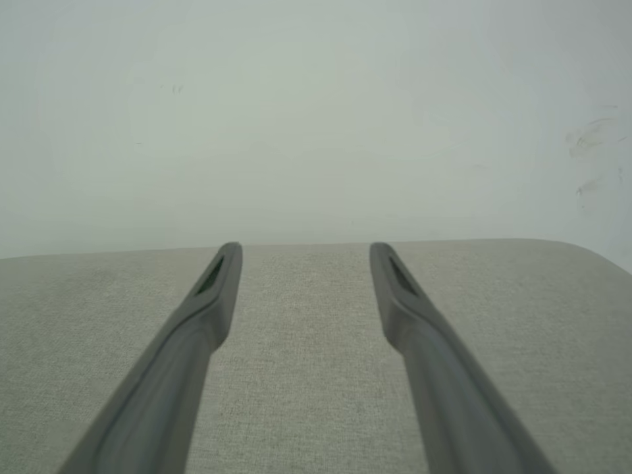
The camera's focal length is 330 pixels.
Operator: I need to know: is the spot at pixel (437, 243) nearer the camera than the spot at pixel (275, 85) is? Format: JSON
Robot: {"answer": true}
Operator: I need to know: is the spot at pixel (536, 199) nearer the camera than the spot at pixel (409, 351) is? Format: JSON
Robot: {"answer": false}
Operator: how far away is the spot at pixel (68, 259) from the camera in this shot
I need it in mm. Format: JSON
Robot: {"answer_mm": 534}
